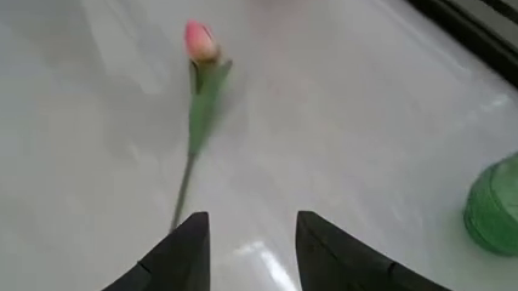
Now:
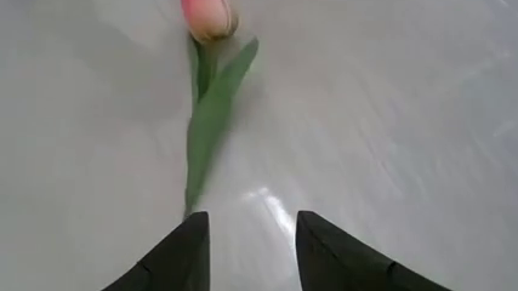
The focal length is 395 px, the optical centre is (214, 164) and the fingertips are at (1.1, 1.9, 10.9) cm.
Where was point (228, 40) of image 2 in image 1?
[215, 64]
